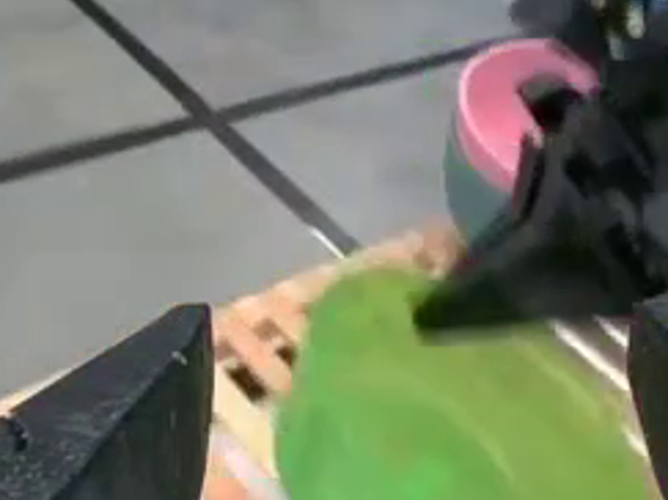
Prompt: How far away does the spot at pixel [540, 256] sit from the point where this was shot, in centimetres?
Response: ~28.6 cm

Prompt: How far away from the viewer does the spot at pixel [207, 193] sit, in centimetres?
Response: ~230.8 cm

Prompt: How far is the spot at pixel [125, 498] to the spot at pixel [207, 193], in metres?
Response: ~2.259 m

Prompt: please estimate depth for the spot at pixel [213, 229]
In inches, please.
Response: ~86.9 in

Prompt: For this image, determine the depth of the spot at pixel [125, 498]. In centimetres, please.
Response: ~7.7 cm

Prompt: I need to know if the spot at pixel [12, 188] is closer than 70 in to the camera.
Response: nope

